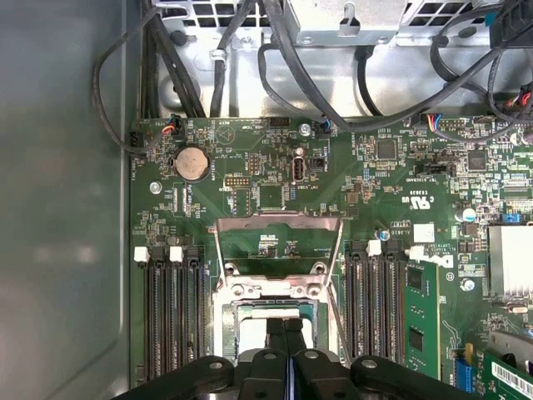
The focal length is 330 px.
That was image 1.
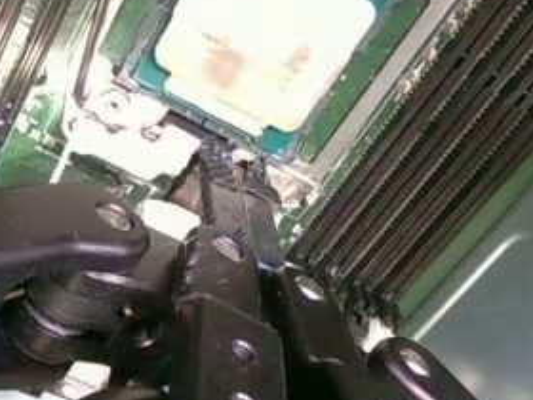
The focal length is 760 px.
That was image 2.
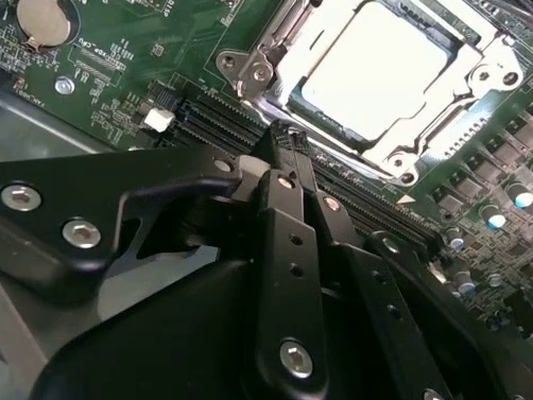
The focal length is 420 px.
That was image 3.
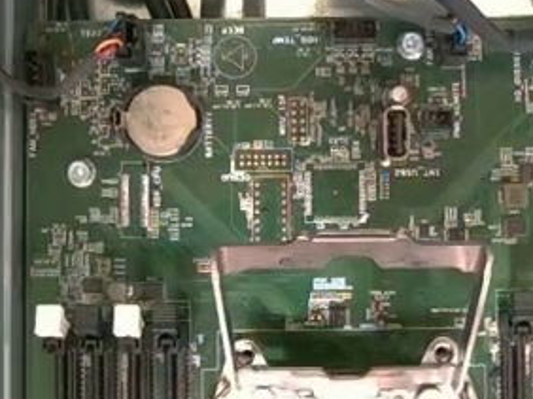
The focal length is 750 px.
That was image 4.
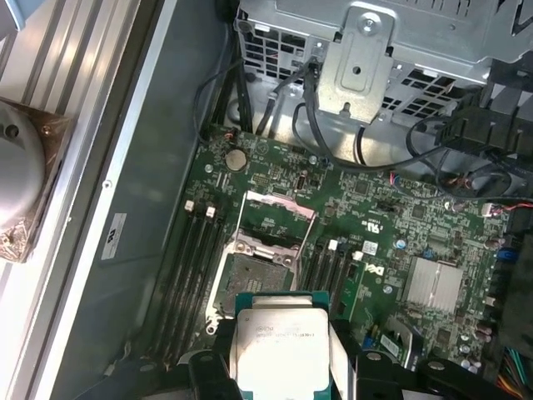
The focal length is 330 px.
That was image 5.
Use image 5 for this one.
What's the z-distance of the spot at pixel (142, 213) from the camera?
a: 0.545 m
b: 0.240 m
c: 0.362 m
b
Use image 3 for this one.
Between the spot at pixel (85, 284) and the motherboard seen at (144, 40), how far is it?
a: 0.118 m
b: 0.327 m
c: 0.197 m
a
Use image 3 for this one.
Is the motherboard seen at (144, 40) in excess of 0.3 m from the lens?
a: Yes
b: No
b
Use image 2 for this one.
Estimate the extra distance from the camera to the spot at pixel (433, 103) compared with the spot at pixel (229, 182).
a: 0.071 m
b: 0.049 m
b
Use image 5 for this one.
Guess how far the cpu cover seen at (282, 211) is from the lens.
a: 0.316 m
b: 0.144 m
a
